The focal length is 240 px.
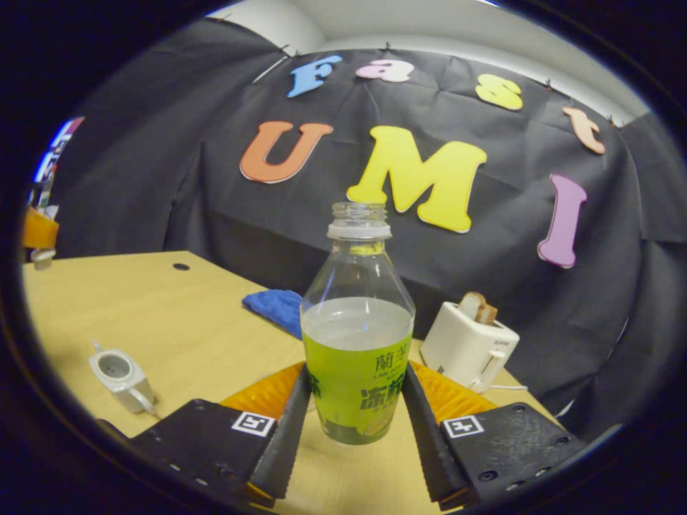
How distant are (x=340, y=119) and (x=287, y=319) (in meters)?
0.678

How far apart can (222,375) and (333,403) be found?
0.768 ft

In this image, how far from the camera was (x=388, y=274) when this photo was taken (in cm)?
10.9

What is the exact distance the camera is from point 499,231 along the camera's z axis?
1.600 ft

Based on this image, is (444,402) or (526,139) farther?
(526,139)

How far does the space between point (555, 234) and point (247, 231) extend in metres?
0.904

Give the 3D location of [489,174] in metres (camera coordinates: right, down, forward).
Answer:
(0.397, -0.269, 0.503)

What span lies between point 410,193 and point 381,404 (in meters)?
0.563

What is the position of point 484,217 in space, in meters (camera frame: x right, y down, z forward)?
(0.363, -0.120, 0.504)

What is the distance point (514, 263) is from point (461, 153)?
378 mm

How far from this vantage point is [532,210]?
17.74 inches

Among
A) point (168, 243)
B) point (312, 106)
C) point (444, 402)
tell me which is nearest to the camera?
point (444, 402)

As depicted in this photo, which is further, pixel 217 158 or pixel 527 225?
pixel 217 158

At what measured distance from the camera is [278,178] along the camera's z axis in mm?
663

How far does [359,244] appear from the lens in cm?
10.6

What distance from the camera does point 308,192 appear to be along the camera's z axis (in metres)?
0.624

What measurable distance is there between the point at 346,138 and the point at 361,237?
64.7cm

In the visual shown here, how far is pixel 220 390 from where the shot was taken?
215mm

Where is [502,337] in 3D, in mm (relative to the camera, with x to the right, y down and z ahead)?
(265, 153, 294)

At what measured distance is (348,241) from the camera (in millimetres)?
107

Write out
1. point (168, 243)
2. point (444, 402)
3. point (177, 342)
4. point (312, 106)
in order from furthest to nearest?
point (168, 243) → point (312, 106) → point (177, 342) → point (444, 402)

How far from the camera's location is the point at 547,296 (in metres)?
0.435

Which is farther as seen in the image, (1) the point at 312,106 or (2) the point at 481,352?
(1) the point at 312,106
